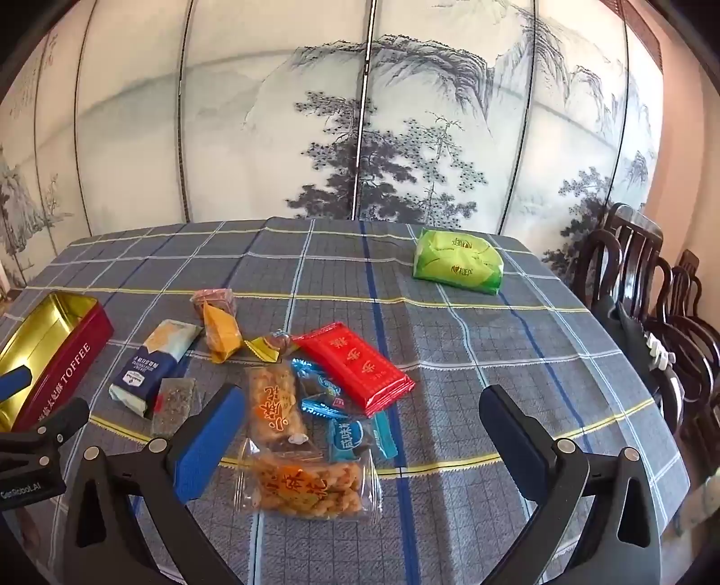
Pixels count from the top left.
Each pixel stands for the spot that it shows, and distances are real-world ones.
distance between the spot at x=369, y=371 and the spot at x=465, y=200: 691 millimeters
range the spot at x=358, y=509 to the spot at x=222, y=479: 104 millimeters
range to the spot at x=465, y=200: 744 millimeters
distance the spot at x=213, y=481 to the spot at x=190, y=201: 764 millimeters
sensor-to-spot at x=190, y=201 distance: 654 millimeters
